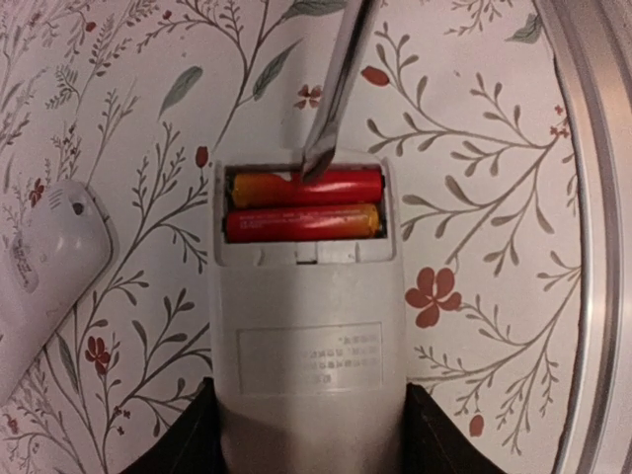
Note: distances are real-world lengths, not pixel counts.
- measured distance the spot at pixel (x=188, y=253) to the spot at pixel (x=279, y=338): 5 centimetres
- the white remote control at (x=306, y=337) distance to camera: 8 centimetres
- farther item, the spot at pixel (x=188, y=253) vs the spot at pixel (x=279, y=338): the spot at pixel (x=188, y=253)
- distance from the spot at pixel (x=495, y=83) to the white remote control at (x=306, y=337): 11 centimetres
